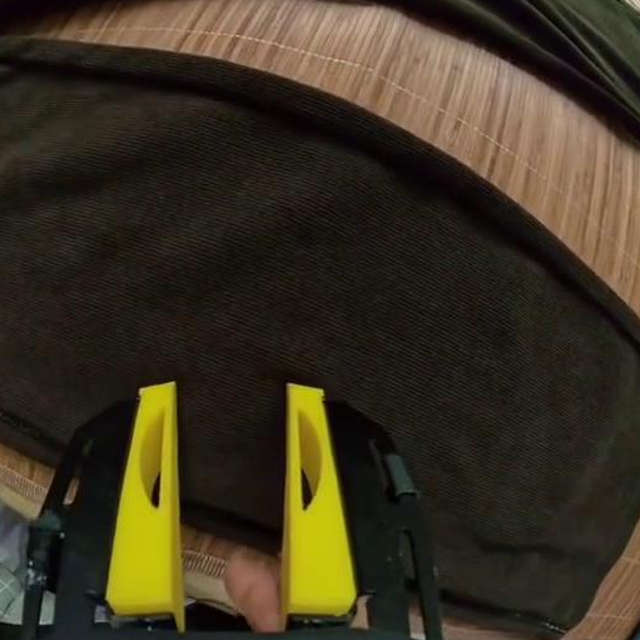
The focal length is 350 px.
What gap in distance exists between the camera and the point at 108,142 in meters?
0.17

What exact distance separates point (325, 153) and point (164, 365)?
0.483ft

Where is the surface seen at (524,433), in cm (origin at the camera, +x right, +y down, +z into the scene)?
(14.1, 6.7, 21.4)

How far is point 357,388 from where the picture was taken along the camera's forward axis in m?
0.20

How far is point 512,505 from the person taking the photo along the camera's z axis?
8.34 inches

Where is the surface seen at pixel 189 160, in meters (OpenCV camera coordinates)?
(-0.067, -0.092, 0.181)

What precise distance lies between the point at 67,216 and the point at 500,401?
28.8 centimetres

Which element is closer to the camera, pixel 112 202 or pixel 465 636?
pixel 112 202

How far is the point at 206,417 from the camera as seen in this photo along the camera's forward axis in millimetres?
181

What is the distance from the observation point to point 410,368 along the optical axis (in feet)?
0.66

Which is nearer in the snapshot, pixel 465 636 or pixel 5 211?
pixel 5 211

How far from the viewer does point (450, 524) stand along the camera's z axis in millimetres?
206

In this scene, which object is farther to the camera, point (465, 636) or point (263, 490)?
point (465, 636)

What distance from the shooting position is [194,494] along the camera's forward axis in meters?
0.18

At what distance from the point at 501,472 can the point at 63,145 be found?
35.1 cm

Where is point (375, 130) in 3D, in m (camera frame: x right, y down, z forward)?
(0.035, -0.107, 0.191)

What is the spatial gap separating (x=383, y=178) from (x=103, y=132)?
0.17 m

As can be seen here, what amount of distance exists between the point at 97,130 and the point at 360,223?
0.17 metres

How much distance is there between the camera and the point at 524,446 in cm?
21.3

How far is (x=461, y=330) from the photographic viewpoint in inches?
8.09

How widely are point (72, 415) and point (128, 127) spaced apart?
17.8 cm
